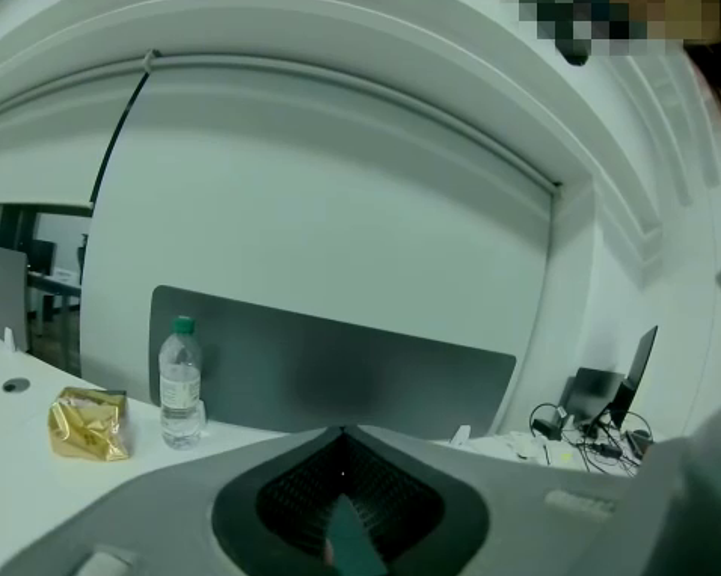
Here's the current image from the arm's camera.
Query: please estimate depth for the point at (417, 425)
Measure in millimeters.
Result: Estimated at 452 mm.
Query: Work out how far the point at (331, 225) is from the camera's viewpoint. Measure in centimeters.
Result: Depth: 66.2 cm.
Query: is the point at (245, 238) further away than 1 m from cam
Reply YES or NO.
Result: NO.
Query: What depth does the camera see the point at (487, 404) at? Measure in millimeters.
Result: The depth is 500 mm.
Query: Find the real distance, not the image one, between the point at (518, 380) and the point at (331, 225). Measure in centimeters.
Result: 101.0 cm or so.
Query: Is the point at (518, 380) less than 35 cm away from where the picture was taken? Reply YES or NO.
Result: NO.
